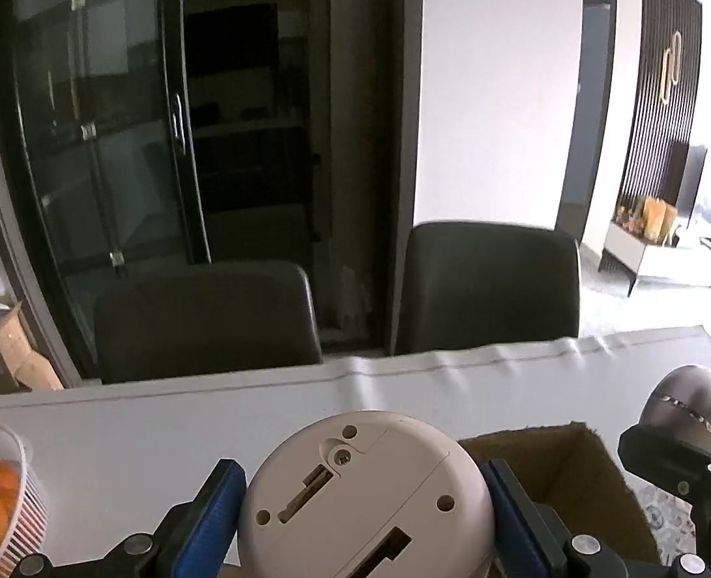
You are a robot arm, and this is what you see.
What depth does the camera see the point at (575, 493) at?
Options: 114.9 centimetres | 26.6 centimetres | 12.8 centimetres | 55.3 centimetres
26.6 centimetres
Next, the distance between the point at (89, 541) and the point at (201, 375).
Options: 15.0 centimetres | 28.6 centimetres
28.6 centimetres
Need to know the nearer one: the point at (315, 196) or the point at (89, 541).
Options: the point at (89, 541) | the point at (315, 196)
the point at (89, 541)
